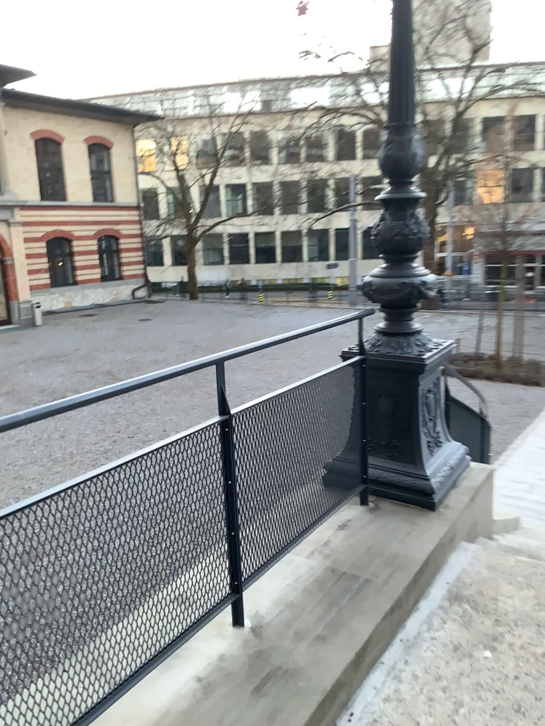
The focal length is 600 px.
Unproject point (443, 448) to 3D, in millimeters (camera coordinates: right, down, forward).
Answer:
(962, 523, 3365)

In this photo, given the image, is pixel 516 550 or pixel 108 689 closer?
pixel 108 689

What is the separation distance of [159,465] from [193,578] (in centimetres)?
47

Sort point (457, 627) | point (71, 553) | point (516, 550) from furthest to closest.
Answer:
point (516, 550)
point (457, 627)
point (71, 553)

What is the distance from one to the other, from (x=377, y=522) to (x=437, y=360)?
3.27ft

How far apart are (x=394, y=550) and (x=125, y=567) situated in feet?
4.45

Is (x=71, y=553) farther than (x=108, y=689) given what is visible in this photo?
No

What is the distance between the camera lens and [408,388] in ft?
10.2

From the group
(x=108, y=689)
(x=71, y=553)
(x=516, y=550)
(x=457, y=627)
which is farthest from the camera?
(x=516, y=550)

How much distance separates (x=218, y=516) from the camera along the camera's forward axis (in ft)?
6.84

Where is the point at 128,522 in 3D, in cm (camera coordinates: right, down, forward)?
(-41, 48, 171)

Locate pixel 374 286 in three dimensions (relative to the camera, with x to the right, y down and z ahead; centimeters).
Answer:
(52, -35, 304)

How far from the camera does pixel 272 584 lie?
7.94 feet

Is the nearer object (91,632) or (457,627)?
(91,632)

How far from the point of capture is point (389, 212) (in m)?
2.98

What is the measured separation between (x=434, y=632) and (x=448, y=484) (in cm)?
97

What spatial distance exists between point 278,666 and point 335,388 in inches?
46.9

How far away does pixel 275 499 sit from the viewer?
7.83 feet

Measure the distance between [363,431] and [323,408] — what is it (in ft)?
1.49

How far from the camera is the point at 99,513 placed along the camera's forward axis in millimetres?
1621

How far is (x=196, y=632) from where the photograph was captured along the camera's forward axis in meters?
2.13

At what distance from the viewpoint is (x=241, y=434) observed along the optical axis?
2162 mm

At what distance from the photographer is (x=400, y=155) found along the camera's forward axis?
2.96 m
